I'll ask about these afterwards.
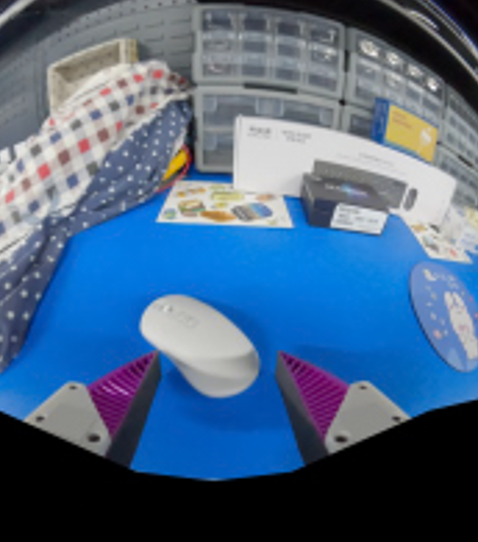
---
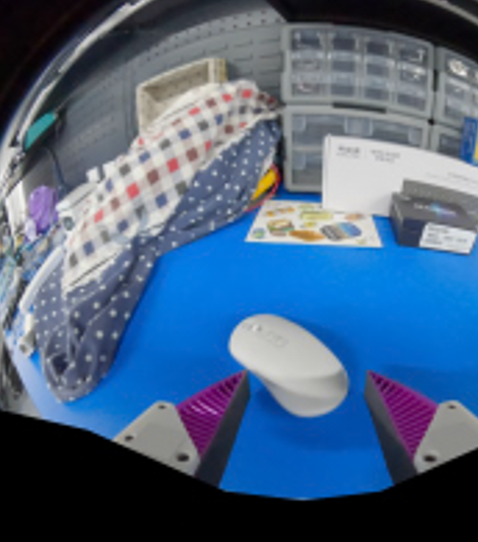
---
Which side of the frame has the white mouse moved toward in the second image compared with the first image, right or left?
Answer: right
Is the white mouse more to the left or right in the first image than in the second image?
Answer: left
